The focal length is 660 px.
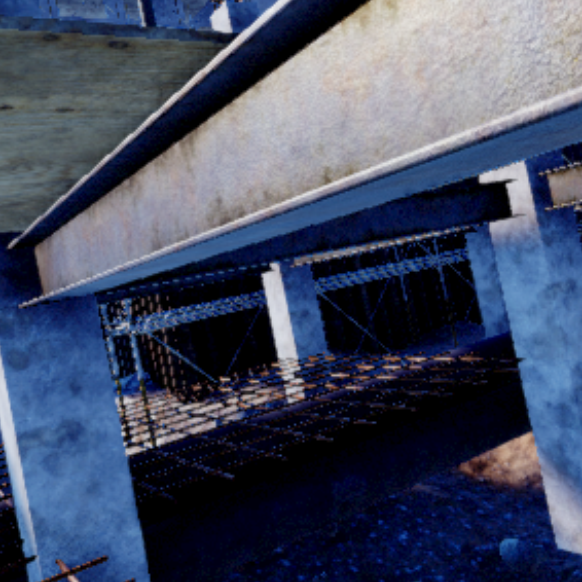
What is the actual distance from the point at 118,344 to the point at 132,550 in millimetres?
14316

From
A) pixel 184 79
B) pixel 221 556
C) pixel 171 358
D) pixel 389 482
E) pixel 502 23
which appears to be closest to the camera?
pixel 502 23

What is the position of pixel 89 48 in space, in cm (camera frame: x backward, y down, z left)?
(-124, -47, 39)

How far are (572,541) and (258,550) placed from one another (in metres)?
3.22

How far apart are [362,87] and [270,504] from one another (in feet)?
20.7

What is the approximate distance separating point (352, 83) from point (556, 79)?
46cm

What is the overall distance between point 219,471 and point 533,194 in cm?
402

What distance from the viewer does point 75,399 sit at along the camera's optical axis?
160 inches

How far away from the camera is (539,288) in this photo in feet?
21.7

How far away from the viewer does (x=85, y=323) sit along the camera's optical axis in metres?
4.12

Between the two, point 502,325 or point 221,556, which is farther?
point 502,325

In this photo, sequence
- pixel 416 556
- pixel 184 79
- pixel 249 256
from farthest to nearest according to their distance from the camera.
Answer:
1. pixel 416 556
2. pixel 249 256
3. pixel 184 79

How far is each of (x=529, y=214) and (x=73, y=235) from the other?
4818 millimetres

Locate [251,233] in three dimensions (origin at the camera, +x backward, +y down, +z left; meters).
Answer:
(-1.67, -0.15, 0.10)

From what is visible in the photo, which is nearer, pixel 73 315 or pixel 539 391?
pixel 73 315

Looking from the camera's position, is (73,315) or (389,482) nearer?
(73,315)

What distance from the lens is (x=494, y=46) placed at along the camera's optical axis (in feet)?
3.27

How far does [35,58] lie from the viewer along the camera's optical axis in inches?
48.6

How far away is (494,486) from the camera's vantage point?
34.7 ft

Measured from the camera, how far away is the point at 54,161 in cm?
207

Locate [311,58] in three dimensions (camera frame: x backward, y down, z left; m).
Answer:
(-1.38, -0.50, -0.04)

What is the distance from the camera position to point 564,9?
892 mm

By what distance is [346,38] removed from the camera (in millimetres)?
1276
